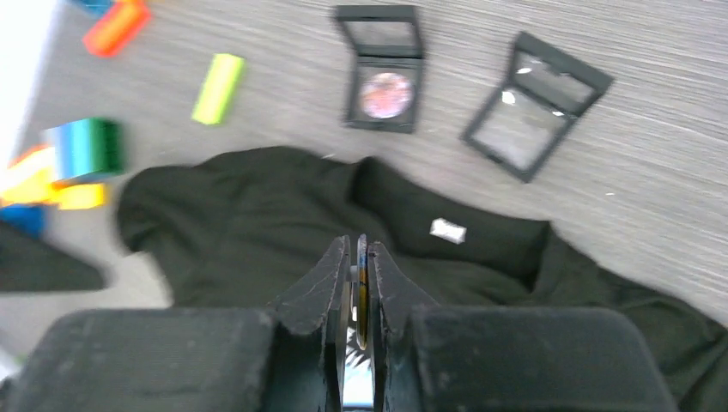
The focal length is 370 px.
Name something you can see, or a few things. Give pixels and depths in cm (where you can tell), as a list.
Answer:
- lime block (219, 88): 38.8 cm
- brooch (360, 287)

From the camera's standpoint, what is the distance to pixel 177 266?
37.8cm

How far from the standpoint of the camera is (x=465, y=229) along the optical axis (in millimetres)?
323

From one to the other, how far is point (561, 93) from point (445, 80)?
0.10 m

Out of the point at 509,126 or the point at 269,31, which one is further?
the point at 269,31

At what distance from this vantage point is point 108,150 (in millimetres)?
425

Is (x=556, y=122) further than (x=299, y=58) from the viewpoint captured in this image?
No

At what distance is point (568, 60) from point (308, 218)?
0.812ft

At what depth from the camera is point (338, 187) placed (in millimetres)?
329

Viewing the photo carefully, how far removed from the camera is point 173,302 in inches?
14.91

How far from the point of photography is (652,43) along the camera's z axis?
0.29 metres

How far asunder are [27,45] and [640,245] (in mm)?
735

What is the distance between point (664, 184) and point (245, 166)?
1.181 ft

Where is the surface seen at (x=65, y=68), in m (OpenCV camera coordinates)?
(-0.382, -0.177, 0.468)

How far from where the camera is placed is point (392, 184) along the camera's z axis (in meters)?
0.34

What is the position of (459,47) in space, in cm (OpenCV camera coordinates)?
(8.5, -14.5, 33.6)

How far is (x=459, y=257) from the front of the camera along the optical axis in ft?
1.05

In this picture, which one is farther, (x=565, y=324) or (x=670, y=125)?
(x=670, y=125)
